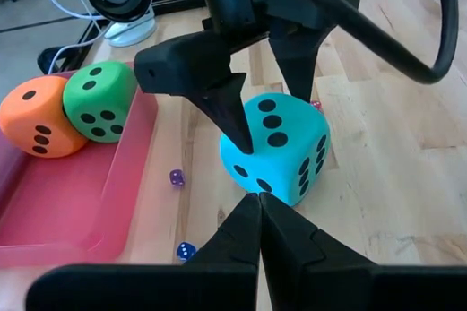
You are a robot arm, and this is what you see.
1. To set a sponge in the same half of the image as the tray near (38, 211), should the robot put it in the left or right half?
left
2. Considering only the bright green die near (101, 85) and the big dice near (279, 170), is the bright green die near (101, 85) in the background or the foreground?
the background
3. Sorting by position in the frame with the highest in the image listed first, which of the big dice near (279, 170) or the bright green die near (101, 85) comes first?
the bright green die
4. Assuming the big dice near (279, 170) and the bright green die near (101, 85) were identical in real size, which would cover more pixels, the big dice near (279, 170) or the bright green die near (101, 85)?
the big dice
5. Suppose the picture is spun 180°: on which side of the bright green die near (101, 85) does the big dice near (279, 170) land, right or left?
left
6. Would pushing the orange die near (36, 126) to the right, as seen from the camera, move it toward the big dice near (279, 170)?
yes
